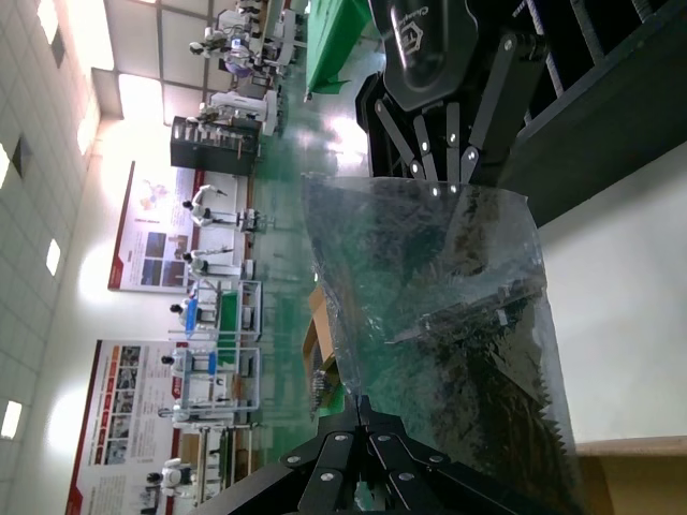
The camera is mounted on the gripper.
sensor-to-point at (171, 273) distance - 742 cm
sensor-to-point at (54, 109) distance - 611 cm
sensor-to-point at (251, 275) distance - 682 cm
